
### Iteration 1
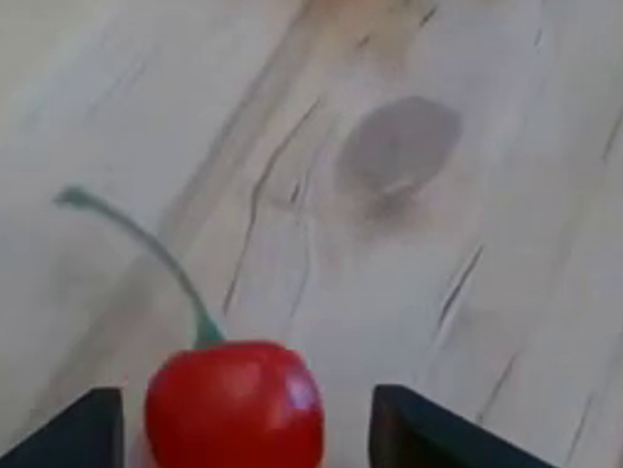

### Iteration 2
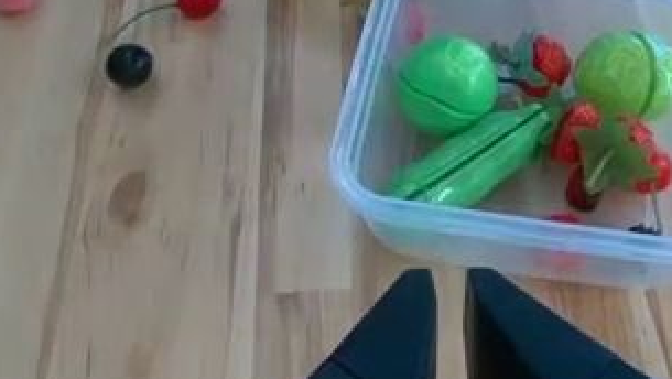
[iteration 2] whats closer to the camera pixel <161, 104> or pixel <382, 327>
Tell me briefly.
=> Looks like pixel <382, 327>.
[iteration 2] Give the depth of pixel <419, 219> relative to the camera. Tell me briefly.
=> 0.303m, roughly.
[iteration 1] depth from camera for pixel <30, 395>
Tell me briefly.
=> Somewhere near 0.110m.
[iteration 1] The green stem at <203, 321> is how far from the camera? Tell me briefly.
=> Maybe 0.122m.
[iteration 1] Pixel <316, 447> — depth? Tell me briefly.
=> About 0.103m from the camera.
